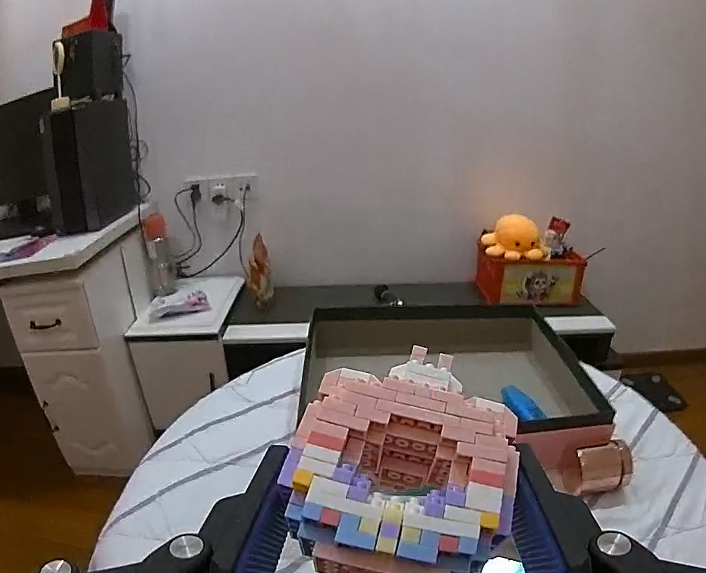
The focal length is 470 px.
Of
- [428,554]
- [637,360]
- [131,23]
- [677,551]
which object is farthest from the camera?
[637,360]

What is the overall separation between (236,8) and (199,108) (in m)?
0.343

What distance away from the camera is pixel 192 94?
1355 mm

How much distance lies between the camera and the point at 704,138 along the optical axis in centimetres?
139.1

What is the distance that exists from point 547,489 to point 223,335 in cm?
126.5

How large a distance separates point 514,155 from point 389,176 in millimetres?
425

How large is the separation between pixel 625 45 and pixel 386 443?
1.757 meters

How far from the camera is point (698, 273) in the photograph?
1.606 metres

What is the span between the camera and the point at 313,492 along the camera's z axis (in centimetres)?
8.6

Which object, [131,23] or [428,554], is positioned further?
[131,23]

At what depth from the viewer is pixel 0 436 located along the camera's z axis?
4.525ft

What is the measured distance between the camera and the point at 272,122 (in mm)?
1403

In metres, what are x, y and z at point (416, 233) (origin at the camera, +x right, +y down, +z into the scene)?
(0.210, -0.177, 1.547)

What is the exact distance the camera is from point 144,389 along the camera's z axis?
1.302 metres

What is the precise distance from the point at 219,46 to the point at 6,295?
0.957 metres

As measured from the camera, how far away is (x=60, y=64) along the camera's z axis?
101.1 centimetres

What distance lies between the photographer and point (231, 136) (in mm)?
1413

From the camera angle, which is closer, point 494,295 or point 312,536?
point 312,536

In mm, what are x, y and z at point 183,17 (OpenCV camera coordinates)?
(-557, -873, 1252)

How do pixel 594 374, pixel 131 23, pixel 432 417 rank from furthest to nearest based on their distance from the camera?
pixel 131 23, pixel 594 374, pixel 432 417

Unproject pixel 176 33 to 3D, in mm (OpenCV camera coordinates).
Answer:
(-578, -822, 1273)

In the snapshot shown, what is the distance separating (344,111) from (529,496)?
1.441 m

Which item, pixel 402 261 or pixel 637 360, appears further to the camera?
pixel 637 360
